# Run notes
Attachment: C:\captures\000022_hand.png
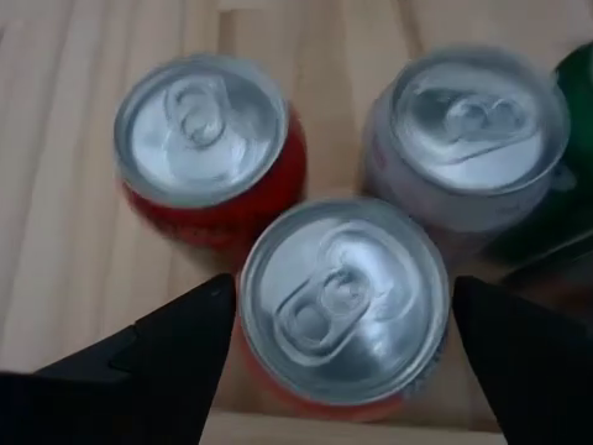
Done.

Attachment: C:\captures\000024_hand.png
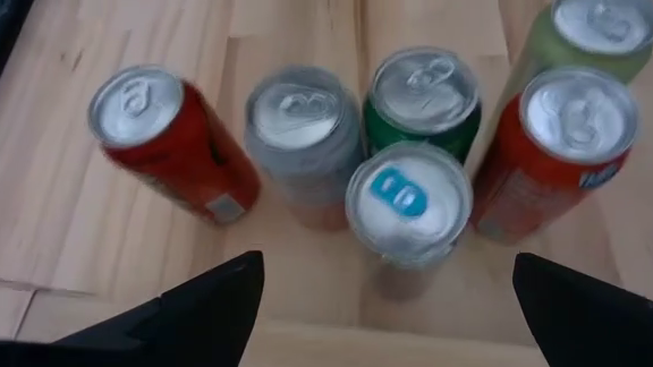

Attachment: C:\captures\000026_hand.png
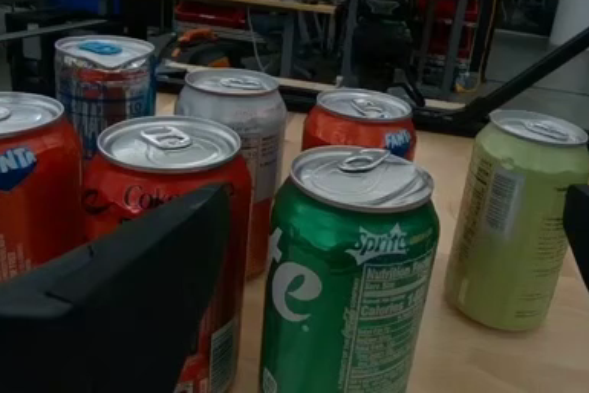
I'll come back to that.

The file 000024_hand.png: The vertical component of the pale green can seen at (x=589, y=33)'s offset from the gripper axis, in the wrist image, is 77 mm up.
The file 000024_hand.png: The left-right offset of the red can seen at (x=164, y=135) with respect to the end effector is 117 mm to the left.
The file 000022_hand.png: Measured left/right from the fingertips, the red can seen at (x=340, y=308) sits 3 mm to the left.
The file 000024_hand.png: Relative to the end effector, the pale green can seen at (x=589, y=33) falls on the right.
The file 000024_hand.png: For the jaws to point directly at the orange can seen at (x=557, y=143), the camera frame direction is up.
